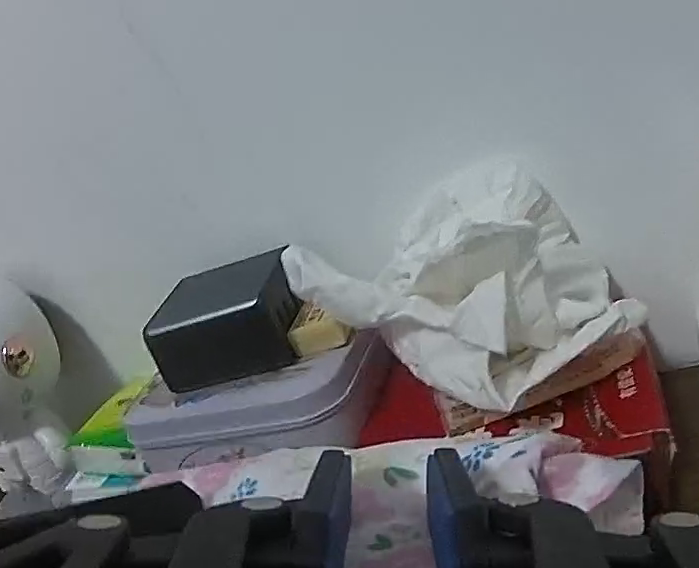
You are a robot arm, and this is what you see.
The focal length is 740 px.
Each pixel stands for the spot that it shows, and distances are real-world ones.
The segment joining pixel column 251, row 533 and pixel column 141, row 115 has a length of 0.256 m.
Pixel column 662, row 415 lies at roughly 0.212 m from the camera.
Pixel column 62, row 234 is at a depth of 0.353 m.
